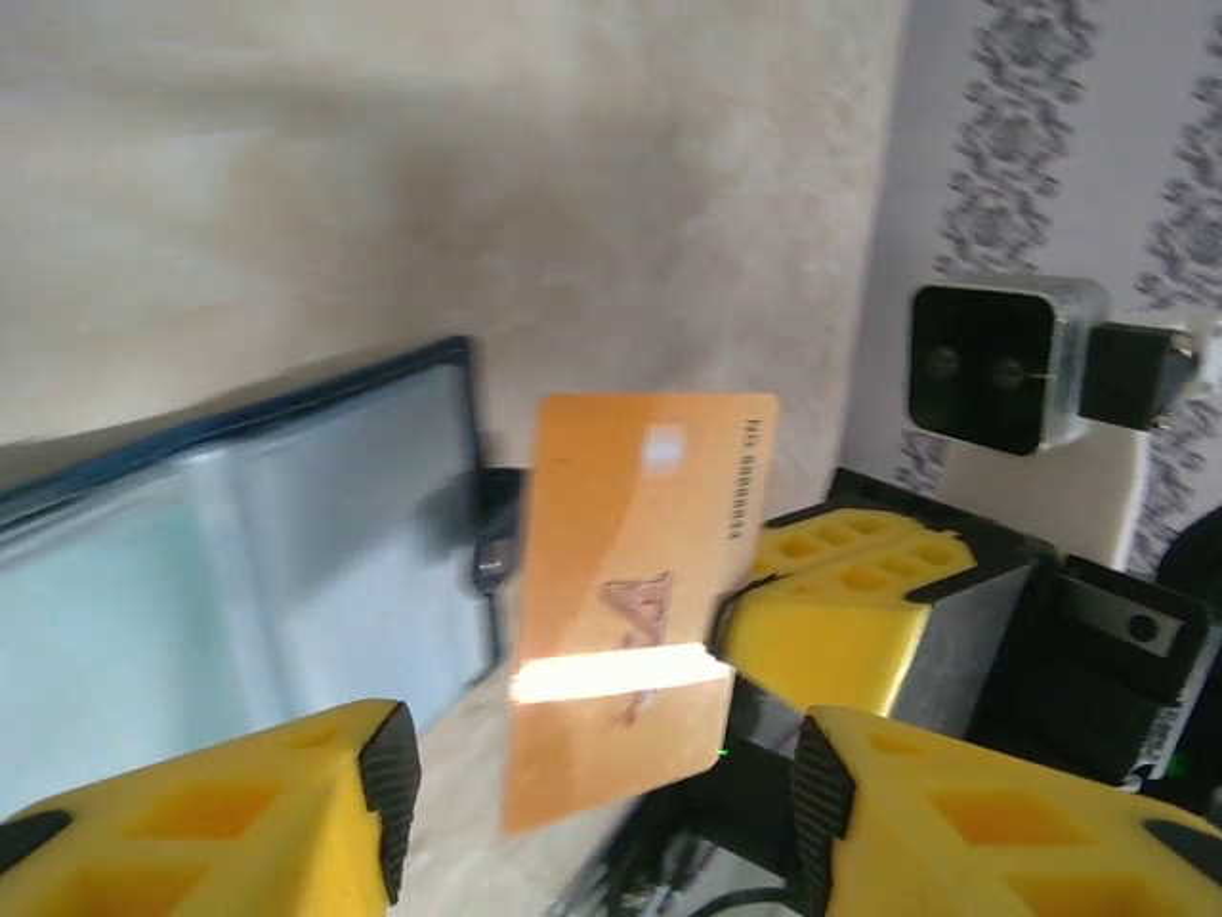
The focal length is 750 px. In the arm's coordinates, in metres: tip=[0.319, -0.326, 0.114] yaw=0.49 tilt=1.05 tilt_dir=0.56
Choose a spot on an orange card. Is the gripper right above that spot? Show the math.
Orange card: pixel (638, 595)
Spot straight below the gripper: (185, 561)
Gap right in the picture ≈ 0.043 m
Gap up in the picture ≈ -0.008 m
Picture right, in the arm's axes = (cos(yaw), sin(yaw)) = (cos(0.49), sin(0.49)) = (0.882, 0.471)
Picture up, in the arm's axes = (-sin(yaw), cos(yaw)) = (-0.471, 0.882)
Move = gap right · picture right + gap up · picture up = 0.043 · (0.882, 0.471) + (-0.008) · (-0.471, 0.882) = (0.042, 0.013) m
New position = tip + move = (0.319, -0.326) + (0.042, 0.013) = (0.361, -0.313) m
Distance to move = √(0.042² + 0.013²) = 0.044 m
Lined up (within 0.02 m)? 0.044 ≥ 0.02, so no
